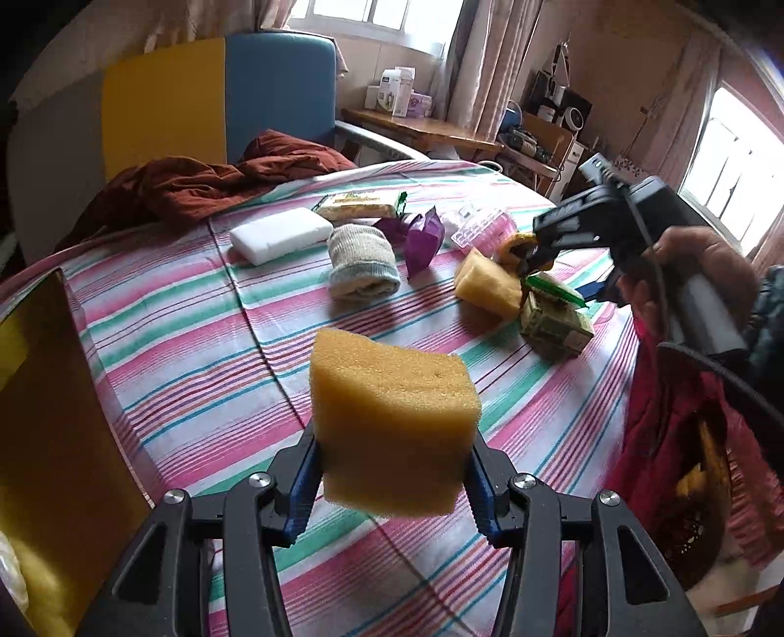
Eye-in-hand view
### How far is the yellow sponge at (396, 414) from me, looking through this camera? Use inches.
Depth: 3 inches.

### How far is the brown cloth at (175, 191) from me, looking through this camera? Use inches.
Depth: 10 inches.

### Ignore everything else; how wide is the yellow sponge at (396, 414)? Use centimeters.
That'd be about 5 centimeters.

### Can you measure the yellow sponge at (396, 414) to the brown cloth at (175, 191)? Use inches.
Close to 14 inches.

